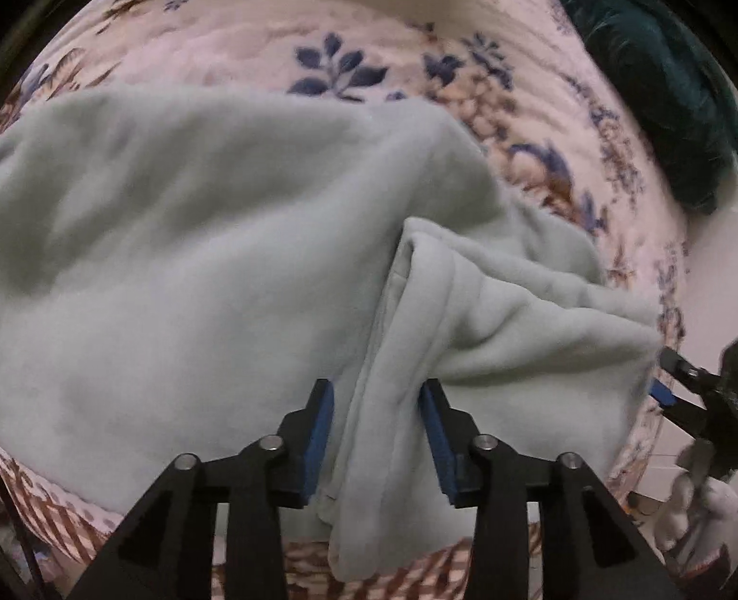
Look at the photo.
how far away is the spot at pixel (545, 307) from the spot at pixel (270, 77)
A) 0.100 meters
B) 0.432 meters
C) 0.208 meters
=> C) 0.208 meters
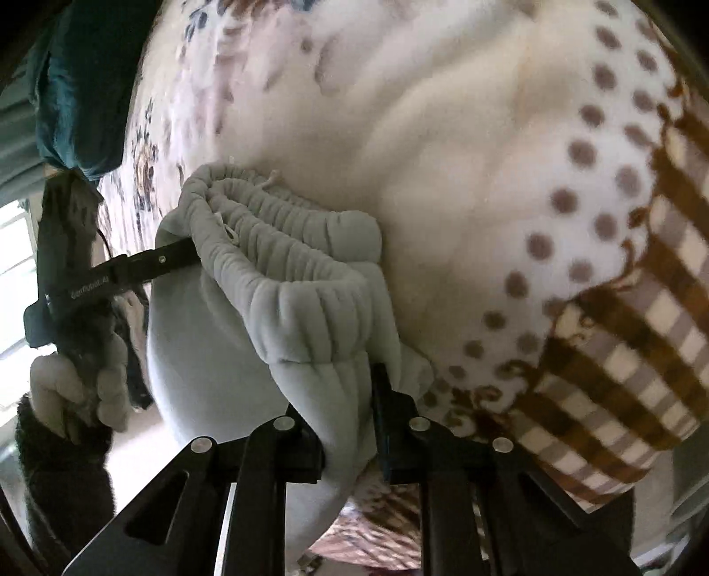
how far away is the spot at pixel (314, 374) from the spot at pixel (298, 91)
A) 0.129 meters
B) 0.234 meters
=> A) 0.129 meters
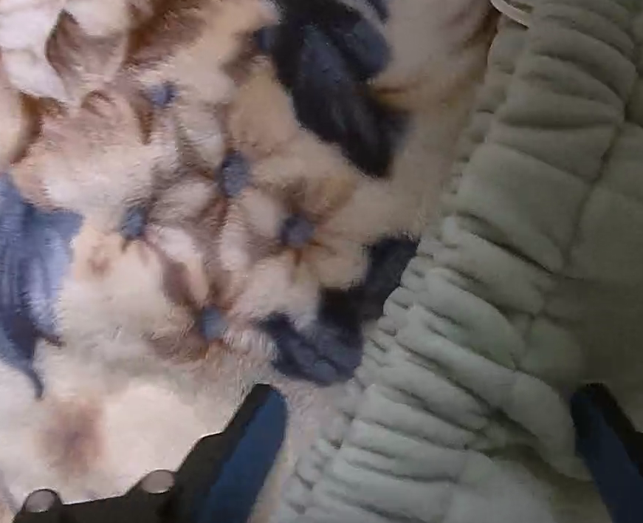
how far away is the floral blanket at (113, 76) from the spot at pixel (187, 256)
A) 0.038 meters
B) 0.059 meters
=> B) 0.059 meters
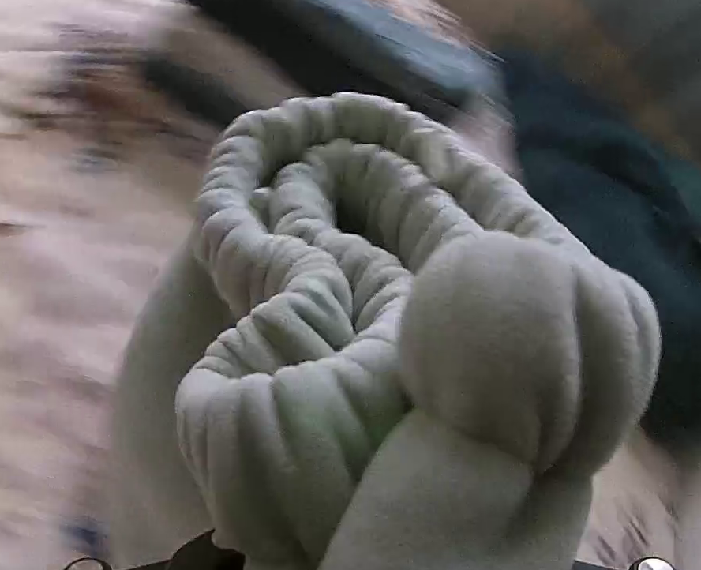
how far away is the spot at pixel (144, 106) from the dark teal garment at (639, 223)
A) 0.709 meters
B) 0.370 meters
=> A) 0.709 meters
